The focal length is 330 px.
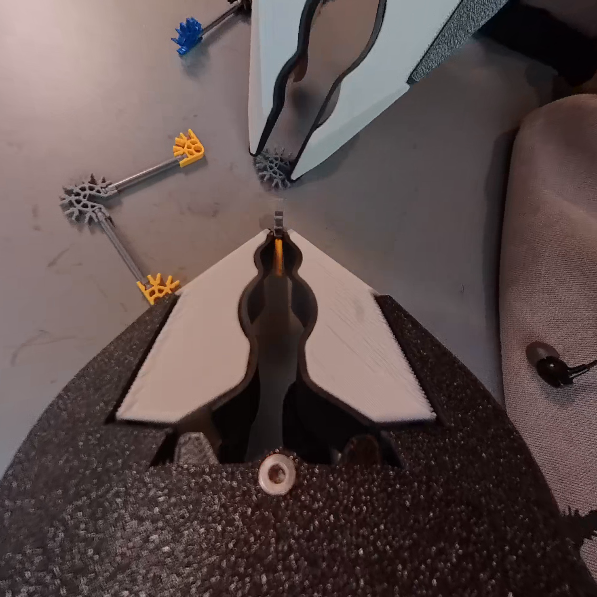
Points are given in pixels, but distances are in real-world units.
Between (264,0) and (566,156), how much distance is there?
18.0cm

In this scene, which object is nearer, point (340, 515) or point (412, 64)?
point (340, 515)

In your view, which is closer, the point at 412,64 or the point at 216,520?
the point at 216,520

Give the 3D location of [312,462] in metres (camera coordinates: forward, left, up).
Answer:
(0.148, -0.005, -0.069)

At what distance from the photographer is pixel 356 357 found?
0.080 metres

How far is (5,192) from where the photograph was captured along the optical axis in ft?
0.403

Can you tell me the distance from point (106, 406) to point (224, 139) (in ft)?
0.455

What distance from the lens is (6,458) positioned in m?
0.114

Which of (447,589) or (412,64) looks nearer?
(447,589)

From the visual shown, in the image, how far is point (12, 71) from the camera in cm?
12.9

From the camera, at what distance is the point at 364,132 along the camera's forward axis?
0.617 ft

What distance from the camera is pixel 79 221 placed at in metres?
0.131

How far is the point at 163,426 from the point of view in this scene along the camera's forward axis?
0.212ft

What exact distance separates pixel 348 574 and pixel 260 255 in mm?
89

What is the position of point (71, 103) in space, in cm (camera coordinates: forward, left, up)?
(13.6, 10.5, 9.0)

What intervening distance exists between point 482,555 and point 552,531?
0.015 m

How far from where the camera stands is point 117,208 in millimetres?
137

